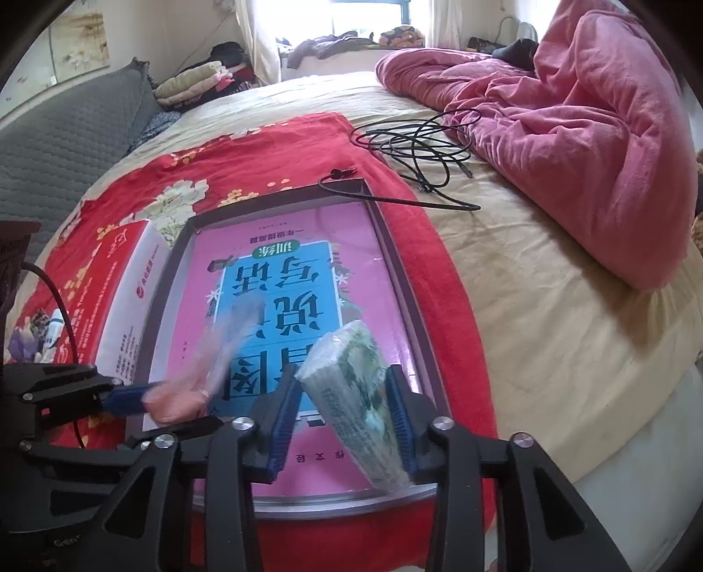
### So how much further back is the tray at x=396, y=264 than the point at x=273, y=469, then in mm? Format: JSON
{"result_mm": 154}

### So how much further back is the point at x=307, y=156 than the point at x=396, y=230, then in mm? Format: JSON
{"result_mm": 166}

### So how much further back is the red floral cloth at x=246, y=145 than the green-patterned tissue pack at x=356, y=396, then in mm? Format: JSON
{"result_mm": 380}

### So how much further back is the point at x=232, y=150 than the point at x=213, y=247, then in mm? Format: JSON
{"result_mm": 203}

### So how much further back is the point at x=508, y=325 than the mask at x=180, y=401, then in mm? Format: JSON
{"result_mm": 75}

